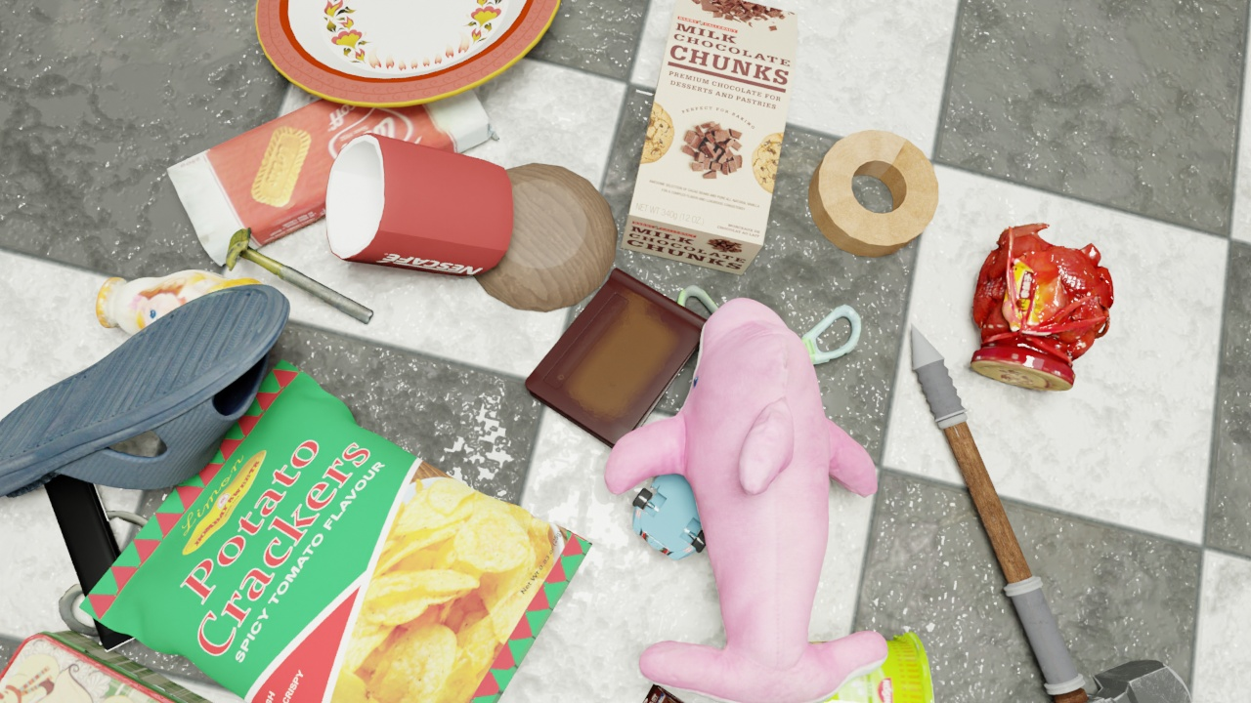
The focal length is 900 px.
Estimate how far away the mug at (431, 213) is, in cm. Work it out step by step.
Opposite edges: (325, 207), (514, 207)
True span ≈ 13.0 cm
Span in the image = 514 − 325 = 189 px
Distance = focal length × true span / span in the image = 900 × 13.0 / 189 = 61.9 cm
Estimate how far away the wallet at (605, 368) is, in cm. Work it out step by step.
Opposite edges: (663, 294), (570, 420)
True span ≈ 11.2 cm
Span in the image = √((663 − 570)² + (420 − 294)²) = 157 px
Distance = focal length × true span / span in the image = 900 × 11.2 / 157 = 64.2 cm
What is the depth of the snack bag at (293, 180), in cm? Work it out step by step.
Opposite edges: (190, 224), (473, 92)
True span ≈ 22.8 cm
Span in the image = √((473 − 190)² + (224 − 92)²) = 312 px
Distance = focal length × true span / span in the image = 900 × 22.8 / 312 = 65.8 cm
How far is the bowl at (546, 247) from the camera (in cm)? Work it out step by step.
Opposite edges: (546, 164), (546, 312)
True span ≈ 10.9 cm
Span in the image = 312 − 164 = 148 px
Distance = focal length × true span / span in the image = 900 × 10.9 / 148 = 66.3 cm
